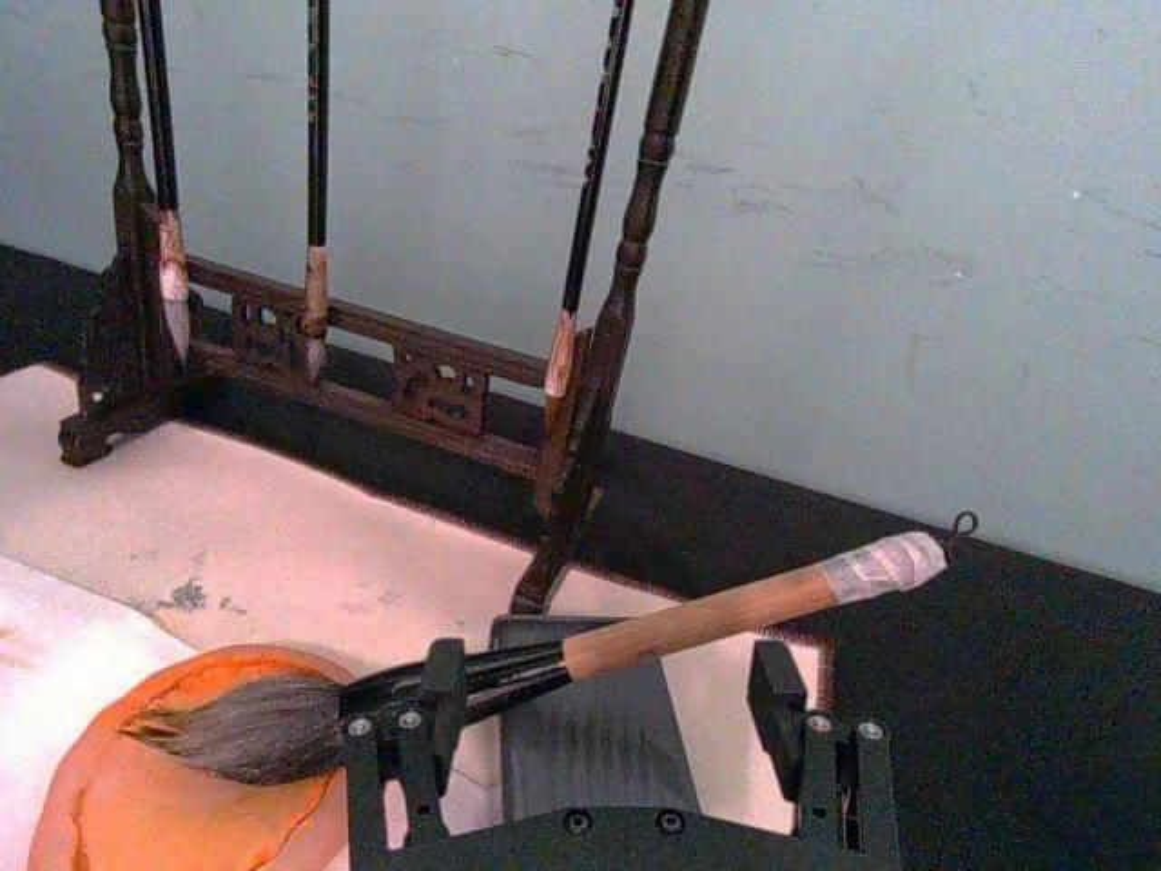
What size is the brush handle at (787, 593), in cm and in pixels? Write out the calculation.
Real span ~ 11.5 cm
Opposite edges: (564, 656), (942, 551)
Apparent span = sqrt((942 - 564)**2 + (656 - 551)**2) = 392 px
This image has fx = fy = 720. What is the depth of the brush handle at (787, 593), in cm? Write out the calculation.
Depth = focal length * real span / apparent span = 720 * 11.5 / 392 = 21.1 cm
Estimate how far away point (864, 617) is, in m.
0.369
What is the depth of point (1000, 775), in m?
0.295
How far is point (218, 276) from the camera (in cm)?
35.3
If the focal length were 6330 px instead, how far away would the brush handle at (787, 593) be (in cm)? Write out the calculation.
Depth = focal length * real span / apparent span = 6330 * 11.5 / 392 = 185.7 cm
